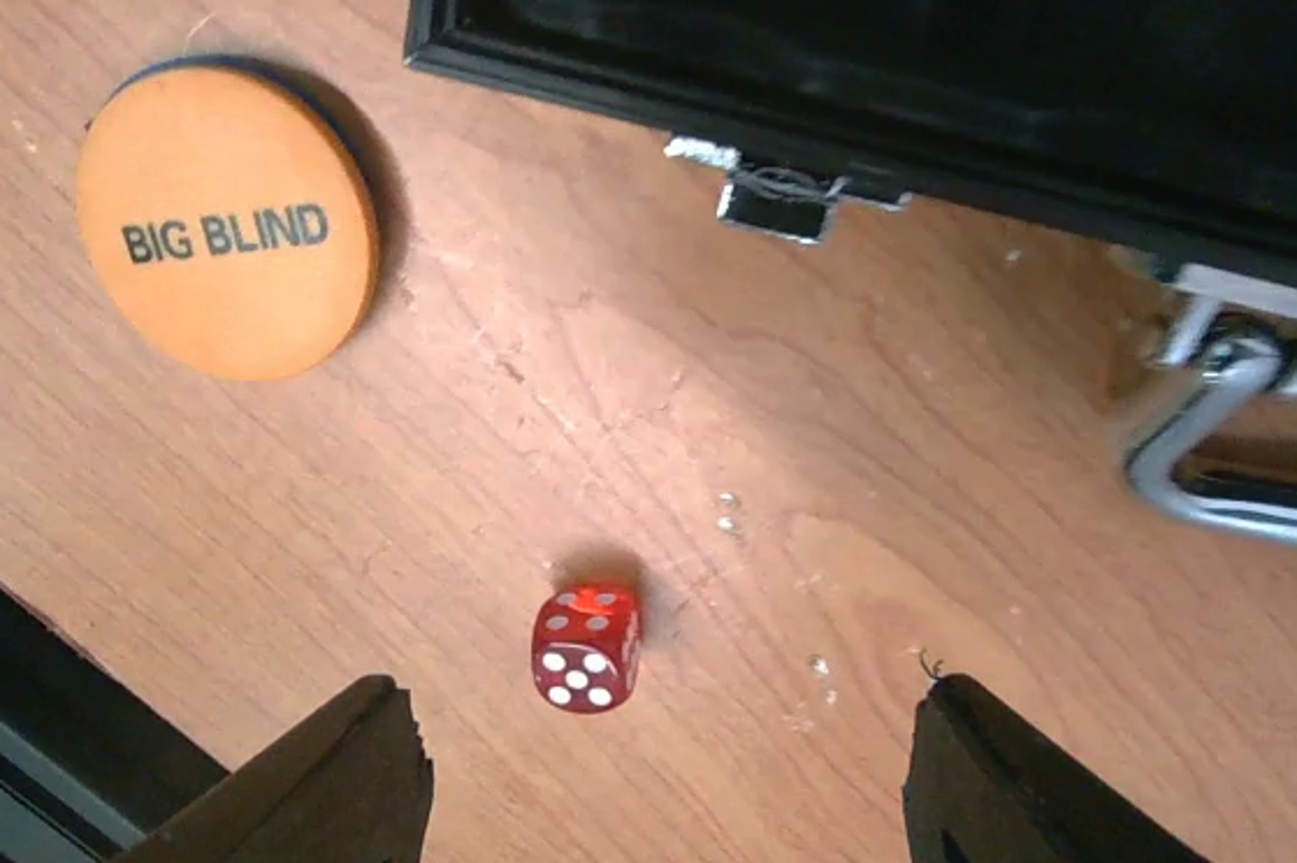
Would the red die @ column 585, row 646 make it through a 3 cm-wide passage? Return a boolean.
True
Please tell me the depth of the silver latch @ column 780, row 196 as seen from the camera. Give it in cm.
10.1 cm
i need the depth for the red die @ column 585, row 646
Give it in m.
0.147 m
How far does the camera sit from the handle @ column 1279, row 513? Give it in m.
0.128 m
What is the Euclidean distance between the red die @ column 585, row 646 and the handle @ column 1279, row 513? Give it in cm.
10.5 cm
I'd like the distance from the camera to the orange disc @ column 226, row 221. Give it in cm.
13.7 cm
